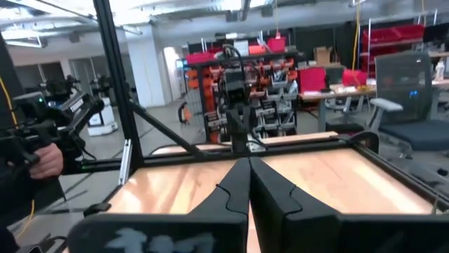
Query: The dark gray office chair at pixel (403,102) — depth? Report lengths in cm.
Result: 200.9
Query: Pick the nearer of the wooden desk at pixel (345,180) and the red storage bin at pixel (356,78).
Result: wooden desk
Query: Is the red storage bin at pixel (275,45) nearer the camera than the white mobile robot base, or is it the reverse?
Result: red storage bin
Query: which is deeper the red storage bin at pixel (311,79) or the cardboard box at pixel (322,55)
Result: cardboard box
